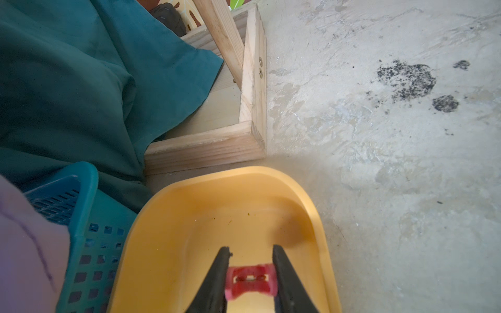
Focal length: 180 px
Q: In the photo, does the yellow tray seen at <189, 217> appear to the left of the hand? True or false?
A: true
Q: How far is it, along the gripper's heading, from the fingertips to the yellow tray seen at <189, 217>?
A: about 81 mm
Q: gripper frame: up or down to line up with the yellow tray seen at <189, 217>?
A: down
